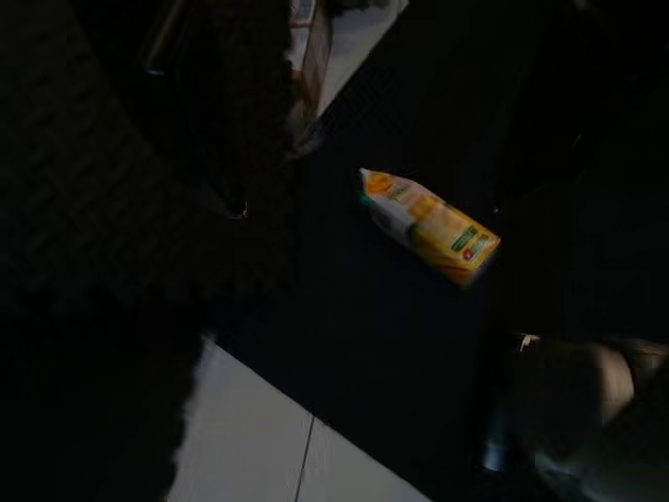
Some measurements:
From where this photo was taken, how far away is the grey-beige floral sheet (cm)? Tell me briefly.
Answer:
The camera can't see the grey-beige floral sheet from here.
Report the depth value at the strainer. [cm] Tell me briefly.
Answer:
I don't see any strainer in this image.
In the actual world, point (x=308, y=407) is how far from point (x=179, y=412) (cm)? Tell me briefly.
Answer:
Around 18.6 cm.
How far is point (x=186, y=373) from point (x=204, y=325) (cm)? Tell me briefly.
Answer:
Around 7.4 cm.
